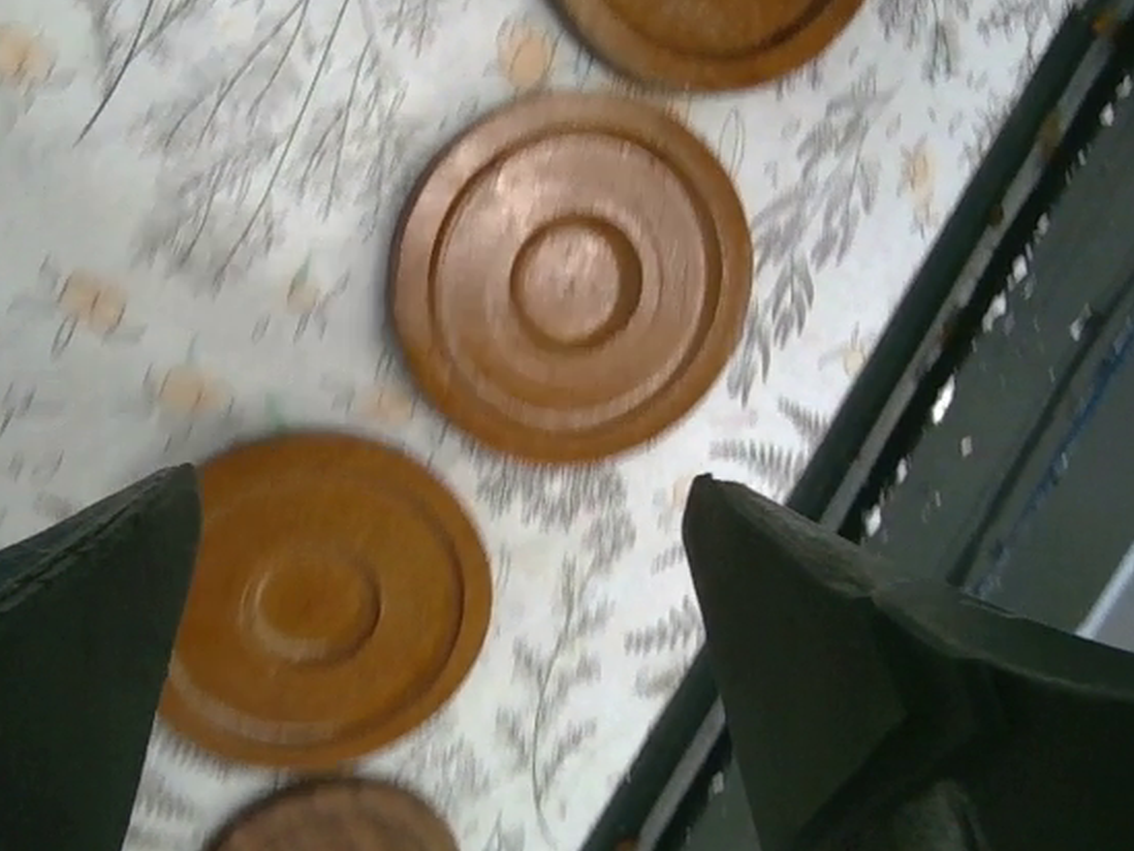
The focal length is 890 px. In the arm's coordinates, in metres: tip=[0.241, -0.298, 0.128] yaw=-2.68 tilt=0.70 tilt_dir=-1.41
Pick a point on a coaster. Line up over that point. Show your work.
Coaster: at (571, 257)
Going straight down, the gripper lands at: (352, 373)
Error right in the image: about 0.063 m
Error up in the image: about 0.033 m
Image right, in the arm's axes = (cos(yaw), sin(yaw)) = (cos(-2.68), sin(-2.68)) = (-0.895, -0.445)
Image up, in the arm's axes = (-sin(yaw), cos(yaw)) = (0.445, -0.895)
Move = error right * image right + error up * image up = 0.063 * (-0.895, -0.445) + 0.033 * (0.445, -0.895) = (-0.042, -0.058) m
Target = tip + move = (0.241, -0.298) + (-0.042, -0.058) = (0.199, -0.356) m
Length of the move = sqrt((-0.042)^2 + (-0.058)^2) = 0.072 m
Lined up before moving (within 0.02 m)? 0.072 >= 0.02, so no
